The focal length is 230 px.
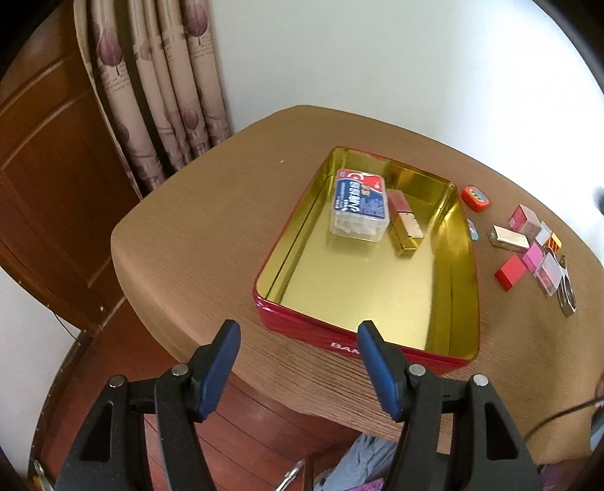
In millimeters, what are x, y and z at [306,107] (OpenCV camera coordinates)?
(24, -416, 534)

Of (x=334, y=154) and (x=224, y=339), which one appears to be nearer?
(x=224, y=339)

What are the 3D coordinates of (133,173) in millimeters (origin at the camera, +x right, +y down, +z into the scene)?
(-542, -281, 576)

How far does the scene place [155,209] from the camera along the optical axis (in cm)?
30.5

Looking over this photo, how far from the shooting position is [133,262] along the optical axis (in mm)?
250

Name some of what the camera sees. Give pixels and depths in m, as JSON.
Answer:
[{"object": "blue label", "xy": [359, 206], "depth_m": 0.230}, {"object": "gold lighter", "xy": [408, 230], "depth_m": 0.232}, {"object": "table", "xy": [196, 234], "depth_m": 0.270}, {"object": "red tin", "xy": [302, 329], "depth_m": 0.162}]

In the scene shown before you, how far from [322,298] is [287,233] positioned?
0.068 m

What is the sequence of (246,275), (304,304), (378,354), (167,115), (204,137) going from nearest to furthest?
(378,354) < (304,304) < (246,275) < (167,115) < (204,137)

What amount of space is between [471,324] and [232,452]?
0.783m

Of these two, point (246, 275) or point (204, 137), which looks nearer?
point (246, 275)

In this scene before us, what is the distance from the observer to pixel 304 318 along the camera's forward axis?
0.148 metres

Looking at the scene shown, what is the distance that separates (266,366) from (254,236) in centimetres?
14.6

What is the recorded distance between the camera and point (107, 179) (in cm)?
55.4

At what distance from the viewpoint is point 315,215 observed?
0.270m

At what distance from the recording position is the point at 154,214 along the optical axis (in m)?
0.299

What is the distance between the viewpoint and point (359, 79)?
17.08 inches

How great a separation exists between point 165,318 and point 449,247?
0.348m

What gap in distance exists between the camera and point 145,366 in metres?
0.682
